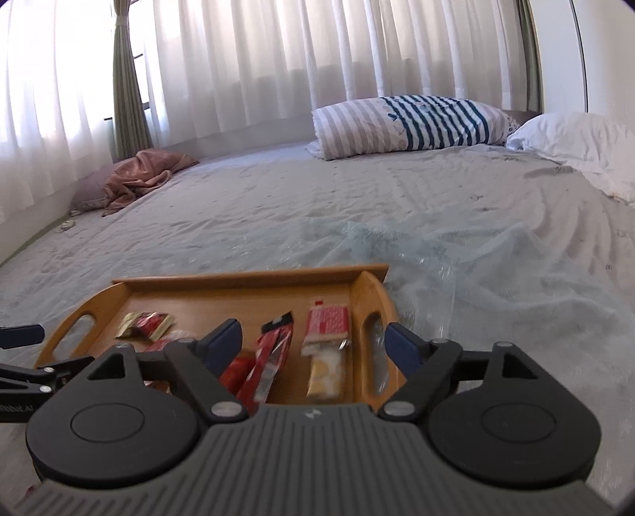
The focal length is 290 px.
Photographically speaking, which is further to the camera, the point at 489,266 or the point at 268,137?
the point at 268,137

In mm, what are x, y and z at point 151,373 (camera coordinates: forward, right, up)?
(81, -53, -40)

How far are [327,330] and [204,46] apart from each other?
5.505 feet

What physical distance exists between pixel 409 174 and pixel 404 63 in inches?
37.71

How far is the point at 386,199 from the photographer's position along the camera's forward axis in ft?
1.907

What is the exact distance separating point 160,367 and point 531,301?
1.008 feet

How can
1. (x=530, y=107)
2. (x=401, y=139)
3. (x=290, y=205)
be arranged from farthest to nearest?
(x=530, y=107)
(x=401, y=139)
(x=290, y=205)

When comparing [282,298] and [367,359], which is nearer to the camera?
[367,359]

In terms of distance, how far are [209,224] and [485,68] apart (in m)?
1.611

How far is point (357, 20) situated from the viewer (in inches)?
45.09

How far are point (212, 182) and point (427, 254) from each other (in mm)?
830

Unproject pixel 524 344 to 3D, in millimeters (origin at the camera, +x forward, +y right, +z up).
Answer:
(200, 181, -79)

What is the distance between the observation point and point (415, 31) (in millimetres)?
1151

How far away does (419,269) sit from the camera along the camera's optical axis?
0.292 metres

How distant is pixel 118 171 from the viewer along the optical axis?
1051mm

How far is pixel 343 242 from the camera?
40.4 centimetres

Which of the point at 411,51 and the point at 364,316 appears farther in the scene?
the point at 411,51

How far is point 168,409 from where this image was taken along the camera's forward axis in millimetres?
52

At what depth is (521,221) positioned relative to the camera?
41.6 centimetres

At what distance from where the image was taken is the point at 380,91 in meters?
1.322

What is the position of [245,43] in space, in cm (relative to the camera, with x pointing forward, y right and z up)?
(125.1, -36.3, 110.5)

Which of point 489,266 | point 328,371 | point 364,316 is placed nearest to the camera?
point 328,371

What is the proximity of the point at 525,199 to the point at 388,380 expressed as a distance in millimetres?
533
